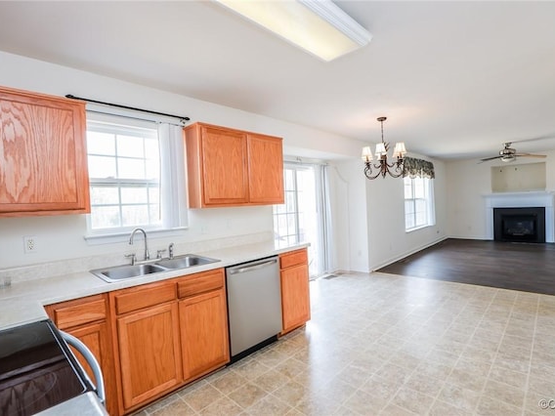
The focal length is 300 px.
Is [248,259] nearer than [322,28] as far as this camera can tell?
No

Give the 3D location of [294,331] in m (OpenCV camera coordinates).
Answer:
(0.19, 1.32, 3.17)

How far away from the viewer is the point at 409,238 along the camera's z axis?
6.90 meters

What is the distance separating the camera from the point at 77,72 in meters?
2.31

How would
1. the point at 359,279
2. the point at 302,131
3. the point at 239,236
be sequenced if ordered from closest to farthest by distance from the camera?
the point at 239,236 → the point at 302,131 → the point at 359,279

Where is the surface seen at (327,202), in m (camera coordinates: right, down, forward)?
(0.93, -0.10, 5.43)

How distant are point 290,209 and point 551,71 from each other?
3.39m

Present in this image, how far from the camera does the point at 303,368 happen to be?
247 cm

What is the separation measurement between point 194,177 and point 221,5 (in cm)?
159

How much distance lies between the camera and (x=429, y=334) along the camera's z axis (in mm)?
2925

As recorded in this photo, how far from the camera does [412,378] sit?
2.24 meters

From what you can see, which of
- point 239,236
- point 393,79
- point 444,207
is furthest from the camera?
point 444,207

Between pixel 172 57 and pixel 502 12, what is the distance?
2.12 m

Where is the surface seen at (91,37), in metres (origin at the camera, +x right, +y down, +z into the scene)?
(-1.16, -1.06, 1.90)

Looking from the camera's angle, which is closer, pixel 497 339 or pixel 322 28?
pixel 322 28

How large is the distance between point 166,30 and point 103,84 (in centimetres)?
93

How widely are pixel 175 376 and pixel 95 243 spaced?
1174 millimetres

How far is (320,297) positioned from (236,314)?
1936 mm

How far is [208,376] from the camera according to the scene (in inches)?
95.1

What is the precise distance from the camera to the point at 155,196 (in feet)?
9.25

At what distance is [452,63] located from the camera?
2366mm

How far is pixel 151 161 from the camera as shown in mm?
2801

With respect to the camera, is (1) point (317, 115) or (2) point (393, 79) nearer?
(2) point (393, 79)
